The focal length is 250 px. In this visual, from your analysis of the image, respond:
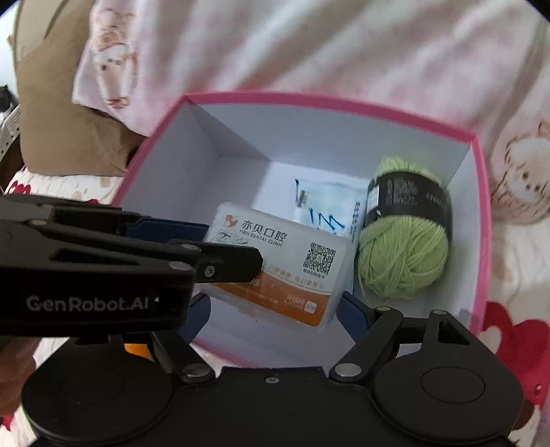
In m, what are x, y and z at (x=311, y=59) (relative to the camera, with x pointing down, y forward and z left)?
(-0.161, 0.187, -0.036)

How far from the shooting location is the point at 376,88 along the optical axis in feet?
0.618

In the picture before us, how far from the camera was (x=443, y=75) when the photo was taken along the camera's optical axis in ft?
0.479

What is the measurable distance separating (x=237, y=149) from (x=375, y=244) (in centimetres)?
20.1

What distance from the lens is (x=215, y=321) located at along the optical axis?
0.238m

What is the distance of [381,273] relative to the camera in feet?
0.614

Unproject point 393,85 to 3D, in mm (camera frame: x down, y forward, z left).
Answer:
(-136, 179, -109)

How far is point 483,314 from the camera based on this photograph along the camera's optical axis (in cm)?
10.1

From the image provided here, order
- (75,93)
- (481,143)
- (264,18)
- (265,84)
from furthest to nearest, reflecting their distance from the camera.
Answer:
1. (75,93)
2. (265,84)
3. (264,18)
4. (481,143)

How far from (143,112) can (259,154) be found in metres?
0.159

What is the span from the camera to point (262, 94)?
0.203 metres

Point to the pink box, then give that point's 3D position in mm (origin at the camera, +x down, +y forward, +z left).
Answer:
(344, 103), at (-111, 184, -60)

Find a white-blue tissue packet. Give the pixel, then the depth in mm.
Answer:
(327,210), 243 mm

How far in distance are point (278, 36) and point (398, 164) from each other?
0.154 metres

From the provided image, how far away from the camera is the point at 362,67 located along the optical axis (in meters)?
0.179

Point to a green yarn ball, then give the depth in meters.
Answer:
(402, 265), 0.172 meters

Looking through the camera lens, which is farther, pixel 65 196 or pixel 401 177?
pixel 65 196

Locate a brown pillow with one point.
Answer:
(52,103)

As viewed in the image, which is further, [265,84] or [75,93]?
[75,93]

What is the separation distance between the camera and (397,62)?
162mm

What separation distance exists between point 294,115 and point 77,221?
0.196 meters
